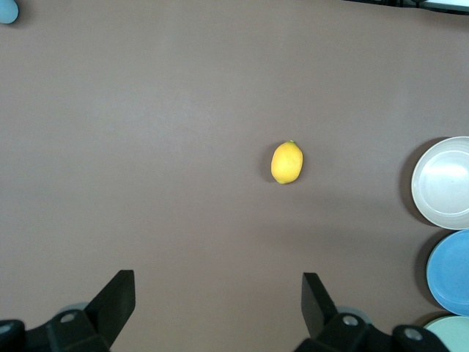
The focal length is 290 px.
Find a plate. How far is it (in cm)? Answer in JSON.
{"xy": [440, 177], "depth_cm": 60.0}
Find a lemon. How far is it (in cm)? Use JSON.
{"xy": [287, 159], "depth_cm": 56.9}
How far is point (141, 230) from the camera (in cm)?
65.0
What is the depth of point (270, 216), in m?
0.635
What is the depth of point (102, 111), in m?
0.633
